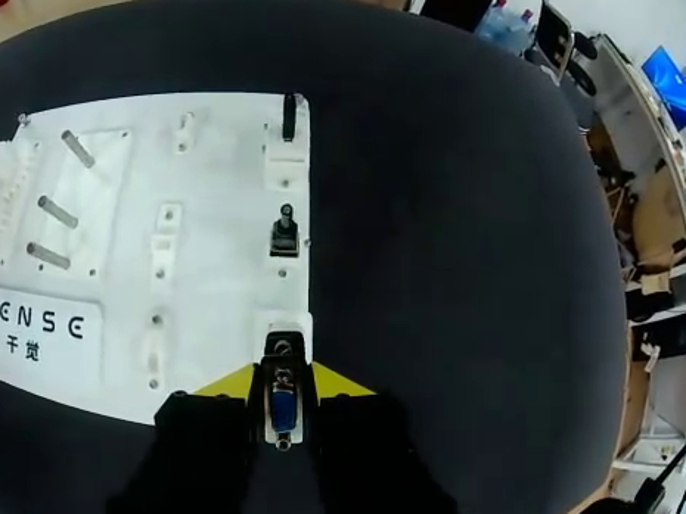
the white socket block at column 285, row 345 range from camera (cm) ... 11.1
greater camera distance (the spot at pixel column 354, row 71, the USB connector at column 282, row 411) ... spot at pixel column 354, row 71
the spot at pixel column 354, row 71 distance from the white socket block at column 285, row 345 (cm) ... 26.4
